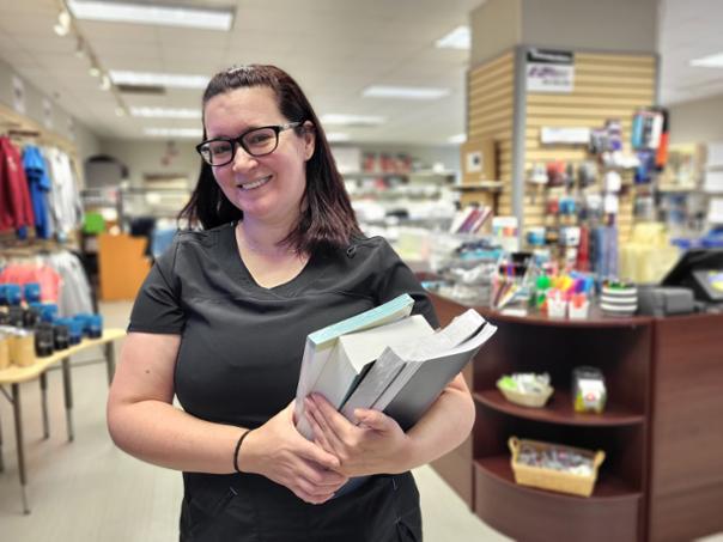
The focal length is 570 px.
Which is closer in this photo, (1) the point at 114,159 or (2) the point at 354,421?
(2) the point at 354,421

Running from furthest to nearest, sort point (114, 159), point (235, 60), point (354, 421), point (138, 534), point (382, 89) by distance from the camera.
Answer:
point (114, 159), point (382, 89), point (235, 60), point (138, 534), point (354, 421)

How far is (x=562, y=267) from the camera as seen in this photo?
3990 mm

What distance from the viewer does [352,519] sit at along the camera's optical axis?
44.4 inches

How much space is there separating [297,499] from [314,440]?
0.85 ft

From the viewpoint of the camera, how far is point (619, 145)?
16.1 feet

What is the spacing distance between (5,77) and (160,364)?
23.6 ft

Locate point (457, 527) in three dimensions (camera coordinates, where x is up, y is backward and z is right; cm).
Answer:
(-131, -289, 49)

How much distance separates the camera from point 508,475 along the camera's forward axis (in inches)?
112

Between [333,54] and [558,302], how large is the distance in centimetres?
502

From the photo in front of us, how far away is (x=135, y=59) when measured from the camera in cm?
677

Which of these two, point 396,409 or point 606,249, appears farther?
point 606,249

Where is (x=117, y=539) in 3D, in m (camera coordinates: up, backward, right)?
(-1.33, -2.80, -1.21)

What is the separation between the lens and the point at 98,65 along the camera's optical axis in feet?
23.0

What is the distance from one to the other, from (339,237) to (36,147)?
20.2ft

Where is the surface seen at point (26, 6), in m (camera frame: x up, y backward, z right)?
(2.34, -5.00, -2.96)

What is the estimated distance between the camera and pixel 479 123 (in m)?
5.43

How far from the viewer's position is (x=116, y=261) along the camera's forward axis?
32.2ft

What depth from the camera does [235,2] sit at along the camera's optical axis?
4988 mm

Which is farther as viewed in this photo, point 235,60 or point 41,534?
point 235,60

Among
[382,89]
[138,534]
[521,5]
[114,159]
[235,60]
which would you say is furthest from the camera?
[114,159]

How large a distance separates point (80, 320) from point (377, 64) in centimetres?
498

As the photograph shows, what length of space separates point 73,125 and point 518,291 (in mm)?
10746
